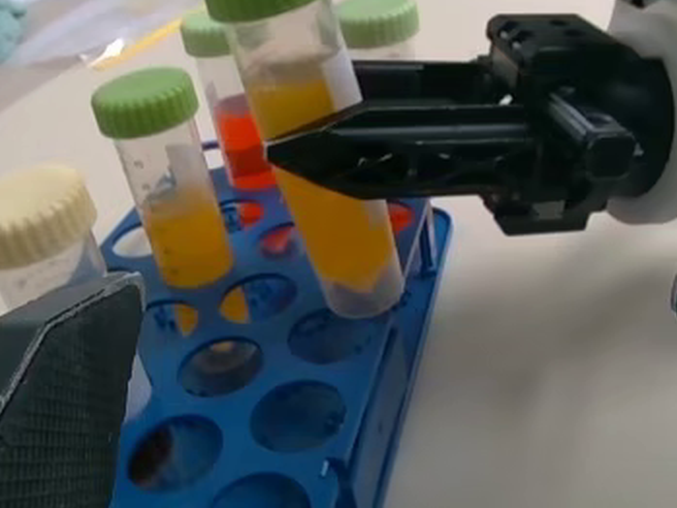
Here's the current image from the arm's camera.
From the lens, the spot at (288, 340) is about 245 mm away.
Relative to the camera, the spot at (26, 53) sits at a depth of 756 mm.
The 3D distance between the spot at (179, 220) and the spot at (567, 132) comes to 131 mm.
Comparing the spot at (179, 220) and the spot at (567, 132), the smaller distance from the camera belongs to the spot at (567, 132).
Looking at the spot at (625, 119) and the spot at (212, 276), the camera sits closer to the spot at (625, 119).
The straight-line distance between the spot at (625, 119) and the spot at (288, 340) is 121 mm.
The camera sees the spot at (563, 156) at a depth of 201 mm.
